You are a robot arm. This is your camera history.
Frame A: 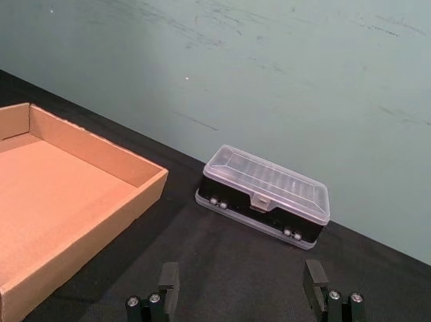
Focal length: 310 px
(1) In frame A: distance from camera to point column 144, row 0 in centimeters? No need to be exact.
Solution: 69 cm
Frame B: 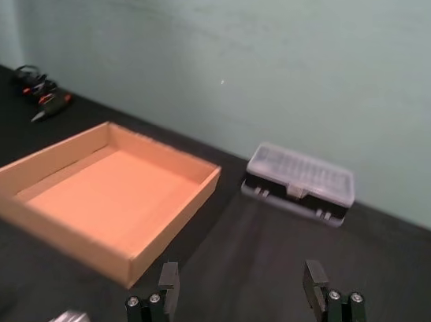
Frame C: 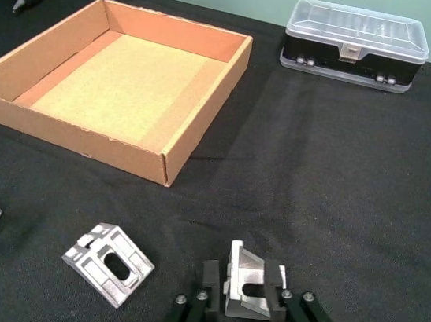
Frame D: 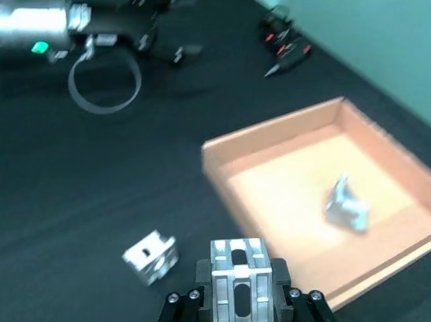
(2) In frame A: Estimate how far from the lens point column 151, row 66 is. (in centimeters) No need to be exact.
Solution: 74 cm
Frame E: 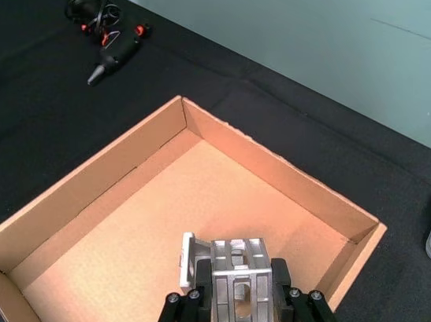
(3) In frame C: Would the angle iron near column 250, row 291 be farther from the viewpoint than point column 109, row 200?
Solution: No
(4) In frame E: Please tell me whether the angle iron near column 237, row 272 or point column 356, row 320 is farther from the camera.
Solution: Point column 356, row 320
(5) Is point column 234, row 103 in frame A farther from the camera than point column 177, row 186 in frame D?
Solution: Yes
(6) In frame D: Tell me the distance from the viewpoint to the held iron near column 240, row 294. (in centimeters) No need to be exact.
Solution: 15 cm
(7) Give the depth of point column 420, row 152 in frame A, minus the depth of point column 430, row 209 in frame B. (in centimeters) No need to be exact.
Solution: -12 cm
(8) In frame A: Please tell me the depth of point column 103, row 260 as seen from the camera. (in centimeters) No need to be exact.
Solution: 27 cm
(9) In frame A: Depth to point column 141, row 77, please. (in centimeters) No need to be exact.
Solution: 76 cm
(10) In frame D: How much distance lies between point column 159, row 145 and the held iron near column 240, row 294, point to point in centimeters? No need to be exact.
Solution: 27 cm
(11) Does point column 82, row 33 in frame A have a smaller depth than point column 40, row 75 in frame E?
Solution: No
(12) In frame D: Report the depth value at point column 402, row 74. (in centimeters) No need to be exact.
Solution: 73 cm
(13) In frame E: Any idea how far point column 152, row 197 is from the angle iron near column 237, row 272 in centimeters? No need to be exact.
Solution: 14 cm
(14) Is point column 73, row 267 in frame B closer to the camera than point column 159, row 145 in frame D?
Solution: Yes
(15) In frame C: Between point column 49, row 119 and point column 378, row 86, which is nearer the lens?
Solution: Point column 49, row 119
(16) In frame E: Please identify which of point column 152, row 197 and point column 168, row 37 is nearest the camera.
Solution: Point column 152, row 197
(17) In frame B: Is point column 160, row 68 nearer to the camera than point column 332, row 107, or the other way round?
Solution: Point column 332, row 107
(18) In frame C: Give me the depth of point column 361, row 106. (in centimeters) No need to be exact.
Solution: 34 cm
